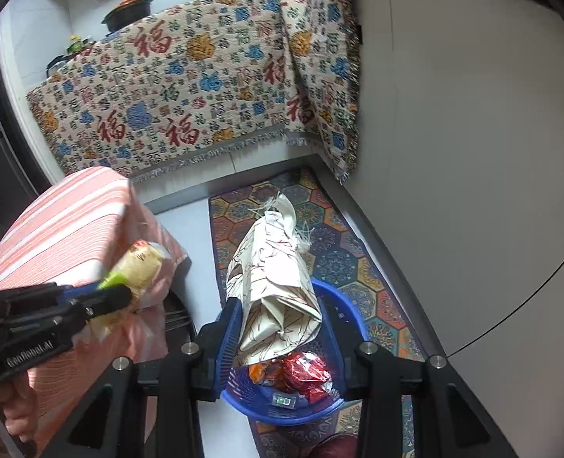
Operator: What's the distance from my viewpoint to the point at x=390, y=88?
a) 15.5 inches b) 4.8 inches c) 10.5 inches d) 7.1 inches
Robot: a
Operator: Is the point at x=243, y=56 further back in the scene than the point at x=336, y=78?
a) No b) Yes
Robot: b
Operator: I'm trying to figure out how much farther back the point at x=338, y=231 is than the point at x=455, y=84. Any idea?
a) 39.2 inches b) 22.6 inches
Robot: b
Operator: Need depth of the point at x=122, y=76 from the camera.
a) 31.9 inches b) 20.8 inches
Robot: b
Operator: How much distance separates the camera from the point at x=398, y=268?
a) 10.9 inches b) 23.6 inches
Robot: b
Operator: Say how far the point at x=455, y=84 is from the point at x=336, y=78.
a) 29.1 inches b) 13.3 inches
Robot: b
